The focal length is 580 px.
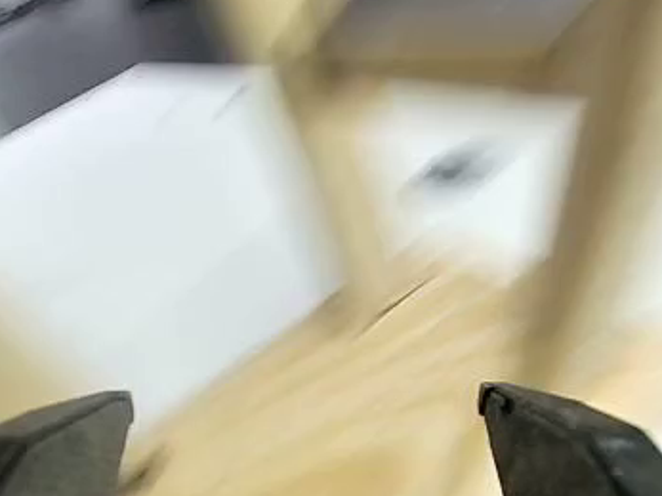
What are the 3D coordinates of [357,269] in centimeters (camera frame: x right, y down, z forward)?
(1.2, 1.0, 26.2)

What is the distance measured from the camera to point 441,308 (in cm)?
27.9

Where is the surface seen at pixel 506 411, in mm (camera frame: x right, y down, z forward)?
(28, 26, 91)

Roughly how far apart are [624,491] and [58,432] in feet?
0.23

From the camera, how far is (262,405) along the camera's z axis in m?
0.26

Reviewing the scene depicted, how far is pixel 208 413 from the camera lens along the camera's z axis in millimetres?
270

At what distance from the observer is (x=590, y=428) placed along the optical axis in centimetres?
7.1

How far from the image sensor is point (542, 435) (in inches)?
3.04

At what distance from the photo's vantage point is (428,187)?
379mm

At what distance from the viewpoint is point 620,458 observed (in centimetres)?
6.5

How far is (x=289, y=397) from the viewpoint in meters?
0.26

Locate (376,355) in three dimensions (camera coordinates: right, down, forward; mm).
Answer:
(21, 51, 265)

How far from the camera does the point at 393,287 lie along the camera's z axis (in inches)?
11.33
